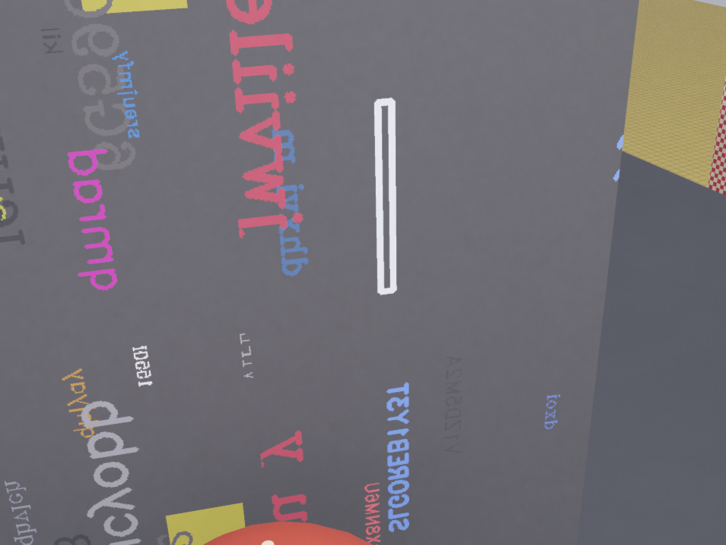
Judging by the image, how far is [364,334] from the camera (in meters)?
0.232

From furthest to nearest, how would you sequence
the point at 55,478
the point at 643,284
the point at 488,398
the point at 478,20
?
the point at 643,284
the point at 488,398
the point at 55,478
the point at 478,20

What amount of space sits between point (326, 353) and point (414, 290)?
0.092 feet

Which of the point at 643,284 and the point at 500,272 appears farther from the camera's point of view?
the point at 643,284

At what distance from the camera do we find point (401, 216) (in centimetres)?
21.9

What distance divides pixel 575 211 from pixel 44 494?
153mm

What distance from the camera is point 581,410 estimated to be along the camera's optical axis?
260mm

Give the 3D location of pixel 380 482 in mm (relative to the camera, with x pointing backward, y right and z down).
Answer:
(-255, 5, 59)

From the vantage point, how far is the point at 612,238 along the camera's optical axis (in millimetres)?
485

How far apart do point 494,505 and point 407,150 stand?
0.384ft

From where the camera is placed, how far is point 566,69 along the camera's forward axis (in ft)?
0.693

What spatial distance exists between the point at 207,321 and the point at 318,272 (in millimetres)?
29

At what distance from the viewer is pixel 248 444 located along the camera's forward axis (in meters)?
0.239

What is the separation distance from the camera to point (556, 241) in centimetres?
23.2

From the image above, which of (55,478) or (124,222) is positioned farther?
(55,478)

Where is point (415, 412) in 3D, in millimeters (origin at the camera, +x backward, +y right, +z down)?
(-247, 14, 38)

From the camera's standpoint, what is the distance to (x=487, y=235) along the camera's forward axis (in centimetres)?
22.7

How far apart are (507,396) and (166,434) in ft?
0.304

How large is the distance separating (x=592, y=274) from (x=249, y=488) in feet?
0.356

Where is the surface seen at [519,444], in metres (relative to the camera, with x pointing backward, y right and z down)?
(-0.261, 0.045, 0.050)

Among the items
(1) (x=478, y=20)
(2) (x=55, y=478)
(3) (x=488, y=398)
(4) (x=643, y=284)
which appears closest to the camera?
(1) (x=478, y=20)

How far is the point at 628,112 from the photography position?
3614 mm

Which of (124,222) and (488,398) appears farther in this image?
(488,398)
